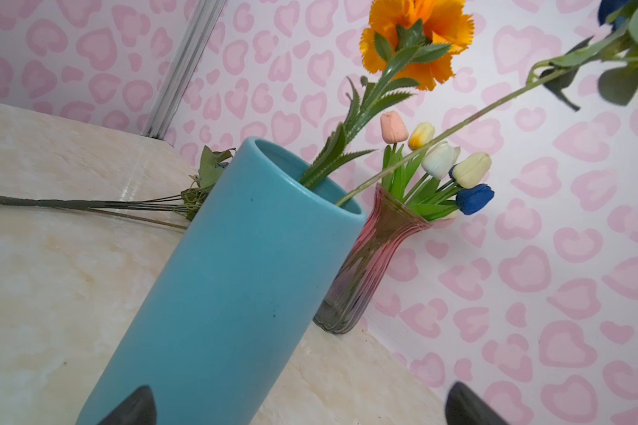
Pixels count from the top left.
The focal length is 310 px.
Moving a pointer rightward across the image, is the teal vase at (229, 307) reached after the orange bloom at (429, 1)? no
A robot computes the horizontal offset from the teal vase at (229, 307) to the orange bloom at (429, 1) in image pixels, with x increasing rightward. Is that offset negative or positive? positive
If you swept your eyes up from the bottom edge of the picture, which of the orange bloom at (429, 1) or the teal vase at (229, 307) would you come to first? the teal vase
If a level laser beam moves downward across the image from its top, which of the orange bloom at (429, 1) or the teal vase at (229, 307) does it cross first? the orange bloom
